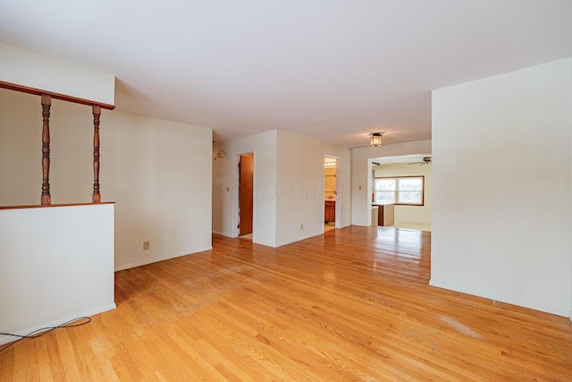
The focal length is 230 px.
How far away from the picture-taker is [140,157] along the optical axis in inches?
143

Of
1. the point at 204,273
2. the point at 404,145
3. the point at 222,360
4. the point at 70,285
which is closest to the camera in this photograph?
the point at 222,360

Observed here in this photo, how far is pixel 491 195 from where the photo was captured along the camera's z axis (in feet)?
8.30

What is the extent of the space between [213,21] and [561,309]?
392cm

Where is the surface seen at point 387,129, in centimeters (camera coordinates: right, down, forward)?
(201, -122, 460)

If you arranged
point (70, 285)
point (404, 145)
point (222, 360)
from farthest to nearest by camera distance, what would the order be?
1. point (404, 145)
2. point (70, 285)
3. point (222, 360)

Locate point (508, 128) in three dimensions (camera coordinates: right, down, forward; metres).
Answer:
(2.33, -0.65, 2.43)

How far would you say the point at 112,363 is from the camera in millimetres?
1610

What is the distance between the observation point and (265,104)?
321 centimetres

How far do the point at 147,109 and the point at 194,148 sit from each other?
107 cm

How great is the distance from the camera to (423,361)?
162cm

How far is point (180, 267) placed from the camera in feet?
11.5

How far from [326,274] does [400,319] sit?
1221 millimetres

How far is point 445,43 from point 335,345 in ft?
8.37

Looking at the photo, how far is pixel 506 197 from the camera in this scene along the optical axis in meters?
2.46

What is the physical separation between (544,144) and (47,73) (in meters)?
4.71

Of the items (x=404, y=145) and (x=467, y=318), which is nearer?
(x=467, y=318)

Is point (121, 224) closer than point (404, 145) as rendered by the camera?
Yes

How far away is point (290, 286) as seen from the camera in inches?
112

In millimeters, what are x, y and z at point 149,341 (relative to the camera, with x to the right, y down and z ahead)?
(-1081, 1191, 1843)

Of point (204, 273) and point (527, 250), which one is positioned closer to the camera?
point (527, 250)

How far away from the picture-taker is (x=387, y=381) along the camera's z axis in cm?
146

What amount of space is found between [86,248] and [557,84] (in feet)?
15.5
